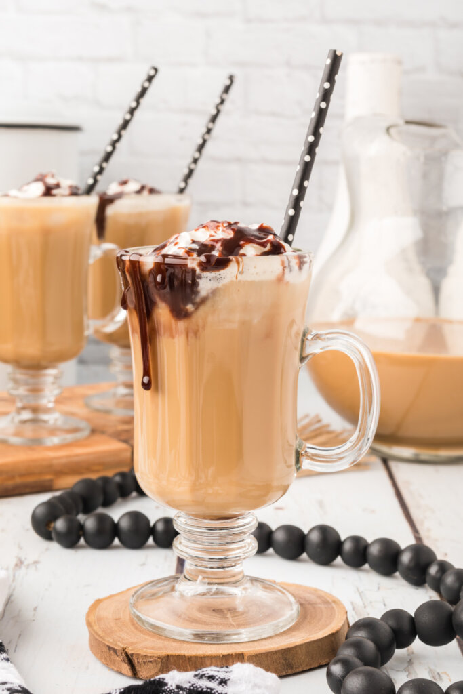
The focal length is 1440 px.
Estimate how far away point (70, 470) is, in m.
0.728
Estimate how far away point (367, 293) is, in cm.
79.7
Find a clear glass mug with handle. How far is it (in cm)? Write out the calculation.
Location: (226, 425)
Opposite edges: (217, 641), (231, 258)
Size in the image = √((231 − 217)² + (641 − 258)²) = 383 px
Physical size ≈ 14.1 cm
Distance = focal length × physical size / size in the image = 1440 × 14.1 / 383 = 53.0 cm
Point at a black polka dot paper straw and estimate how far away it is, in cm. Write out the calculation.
Location: (310, 146)
Opposite edges: (285, 240), (337, 51)
Size in the image = √((337 − 285)² + (240 − 51)²) = 196 px
Physical size ≈ 7.9 cm
Distance = focal length × physical size / size in the image = 1440 × 7.9 / 196 = 58.0 cm
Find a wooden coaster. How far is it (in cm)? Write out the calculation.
Location: (192, 656)
Opposite edges: (90, 643), (344, 635)
Size in the image = √((344 − 90)² + (643 − 635)²) = 254 px
Physical size ≈ 9.1 cm
Distance = focal length × physical size / size in the image = 1440 × 9.1 / 254 = 51.6 cm
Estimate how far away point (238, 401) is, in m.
0.524
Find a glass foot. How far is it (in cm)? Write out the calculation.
Location: (214, 610)
Opposite edges: (129, 606), (297, 611)
Size in the image = √((297 − 129)² + (611 − 606)²) = 168 px
Physical size ≈ 6.3 cm
Distance = focal length × physical size / size in the image = 1440 × 6.3 / 168 = 54.0 cm
